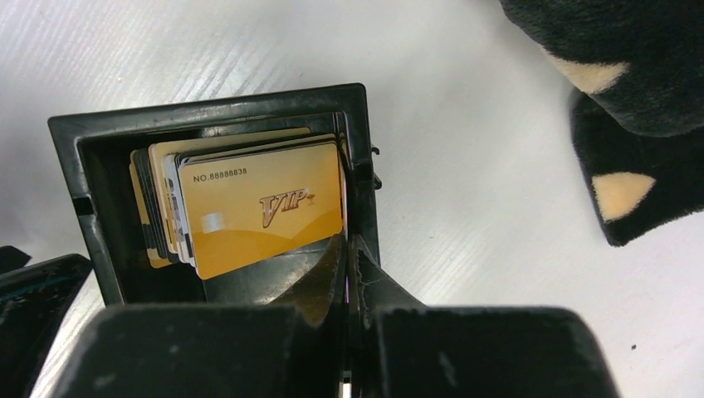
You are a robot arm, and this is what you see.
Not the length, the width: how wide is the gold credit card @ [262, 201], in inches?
2 inches.
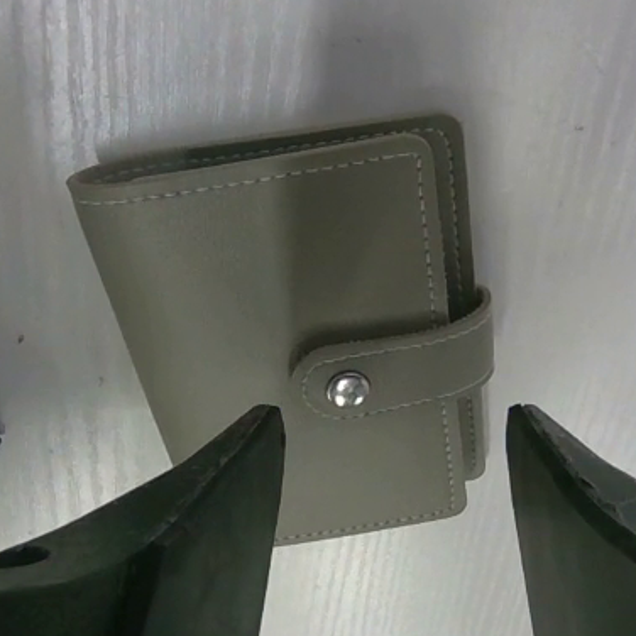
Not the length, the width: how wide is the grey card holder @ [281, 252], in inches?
3 inches.
